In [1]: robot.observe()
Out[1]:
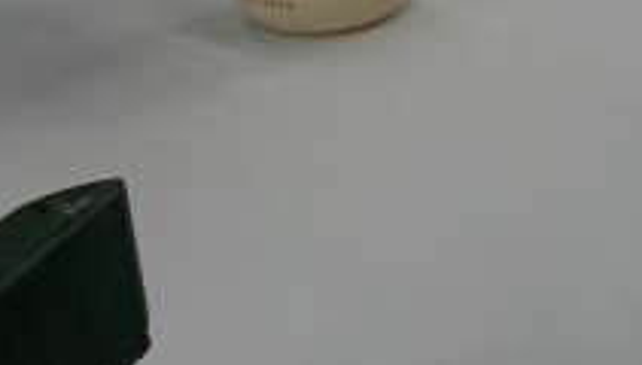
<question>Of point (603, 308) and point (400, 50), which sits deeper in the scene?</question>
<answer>point (400, 50)</answer>
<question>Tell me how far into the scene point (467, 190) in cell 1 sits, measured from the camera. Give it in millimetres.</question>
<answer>231</answer>
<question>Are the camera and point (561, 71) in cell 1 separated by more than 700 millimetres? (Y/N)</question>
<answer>N.</answer>
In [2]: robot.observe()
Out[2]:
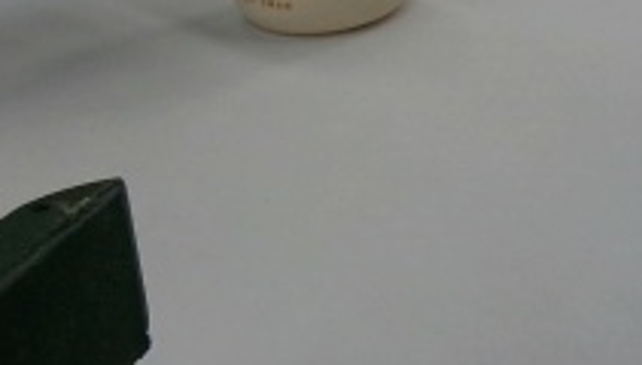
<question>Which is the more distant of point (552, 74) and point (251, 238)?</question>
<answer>point (552, 74)</answer>
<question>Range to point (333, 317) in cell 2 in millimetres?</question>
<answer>189</answer>
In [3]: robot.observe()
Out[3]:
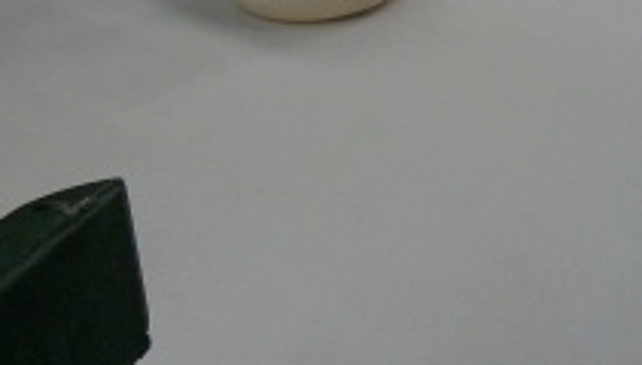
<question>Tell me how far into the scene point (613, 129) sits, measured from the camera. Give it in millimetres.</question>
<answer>244</answer>
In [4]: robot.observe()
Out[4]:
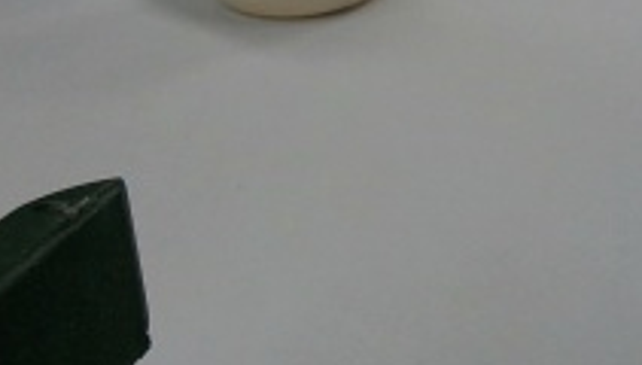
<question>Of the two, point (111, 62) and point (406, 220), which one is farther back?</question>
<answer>point (111, 62)</answer>
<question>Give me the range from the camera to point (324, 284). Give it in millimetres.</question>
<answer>194</answer>
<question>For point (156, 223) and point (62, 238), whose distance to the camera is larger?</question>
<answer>point (156, 223)</answer>
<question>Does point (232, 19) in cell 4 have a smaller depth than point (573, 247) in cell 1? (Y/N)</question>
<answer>N.</answer>
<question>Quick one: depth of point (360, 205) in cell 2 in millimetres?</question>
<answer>234</answer>
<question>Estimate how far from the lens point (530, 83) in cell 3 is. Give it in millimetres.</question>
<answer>283</answer>
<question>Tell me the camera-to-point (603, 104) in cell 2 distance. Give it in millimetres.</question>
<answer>267</answer>
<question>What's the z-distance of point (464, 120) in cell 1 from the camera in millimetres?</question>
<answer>273</answer>
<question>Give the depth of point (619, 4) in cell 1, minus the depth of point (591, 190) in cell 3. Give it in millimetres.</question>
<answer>142</answer>
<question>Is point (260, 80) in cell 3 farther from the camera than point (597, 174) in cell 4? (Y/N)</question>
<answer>Y.</answer>
